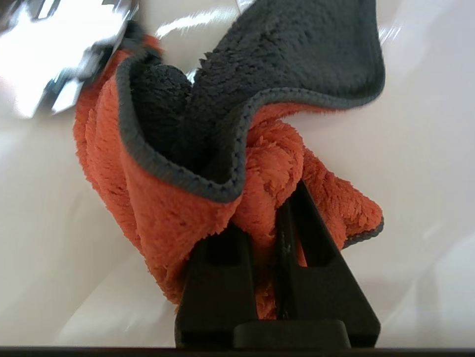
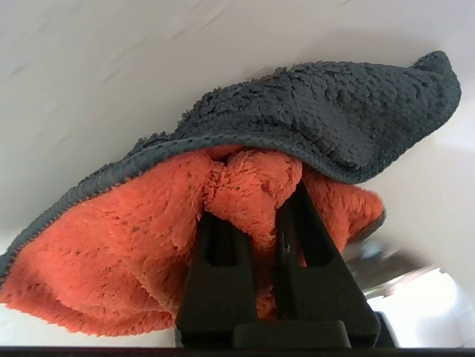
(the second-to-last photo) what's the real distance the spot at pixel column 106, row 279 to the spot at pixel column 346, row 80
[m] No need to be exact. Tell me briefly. Just about 0.13 metres.
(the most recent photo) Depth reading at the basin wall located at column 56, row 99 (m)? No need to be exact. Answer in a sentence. I'd estimate 0.11 metres.
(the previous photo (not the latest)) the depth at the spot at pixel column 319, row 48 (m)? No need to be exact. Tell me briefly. Depth: 0.13 metres.
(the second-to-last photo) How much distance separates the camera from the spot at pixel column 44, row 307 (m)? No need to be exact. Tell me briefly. Estimated at 0.14 metres.
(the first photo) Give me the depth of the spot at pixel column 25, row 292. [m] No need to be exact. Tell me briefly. 0.14 metres, roughly.
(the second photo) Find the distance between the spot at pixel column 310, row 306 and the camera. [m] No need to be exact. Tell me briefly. Close to 0.07 metres.
